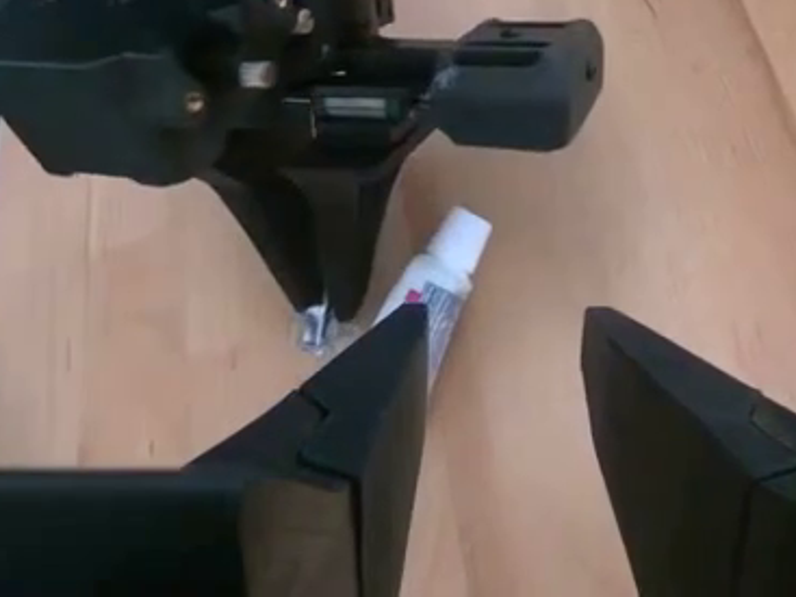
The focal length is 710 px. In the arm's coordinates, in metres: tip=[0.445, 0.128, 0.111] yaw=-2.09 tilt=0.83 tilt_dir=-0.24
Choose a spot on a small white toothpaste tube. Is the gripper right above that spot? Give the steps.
Small white toothpaste tube: at (437, 281)
Spot straight below the gripper: (599, 432)
Gap right in the image: about -0.047 m
Gap up in the image: about 0.048 m
Image right, in the arm's axes = (cos(yaw), sin(yaw)) = (cos(-2.09), sin(-2.09)) = (-0.496, -0.868)
Image up, in the arm's axes = (-sin(yaw), cos(yaw)) = (0.868, -0.496)
Move = gap right * image right + gap up * image up = -0.047 * (-0.496, -0.868) + 0.048 * (0.868, -0.496) = (0.065, 0.017) m
Target = tip + move = (0.445, 0.128) + (0.065, 0.017) = (0.510, 0.145) m
Distance to move = sqrt(0.065^2 + 0.017^2) = 0.067 m
Lined up (within 0.02 m)? 0.067 >= 0.02, so no
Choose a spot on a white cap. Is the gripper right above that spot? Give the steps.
White cap: at (465, 231)
Spot straight below the gripper: (599, 432)
Gap right in the image: about -0.040 m
Gap up in the image: about 0.067 m
Image right, in the arm's axes = (cos(yaw), sin(yaw)) = (cos(-2.09), sin(-2.09)) = (-0.496, -0.868)
Image up, in the arm's axes = (-sin(yaw), cos(yaw)) = (0.868, -0.496)
Move = gap right * image right + gap up * image up = -0.040 * (-0.496, -0.868) + 0.067 * (0.868, -0.496) = (0.078, 0.001) m
Target = tip + move = (0.445, 0.128) + (0.078, 0.001) = (0.523, 0.129) m
Distance to move = sqrt(0.078^2 + 0.001^2) = 0.078 m
Lined up (within 0.02 m)? 0.078 >= 0.02, so no
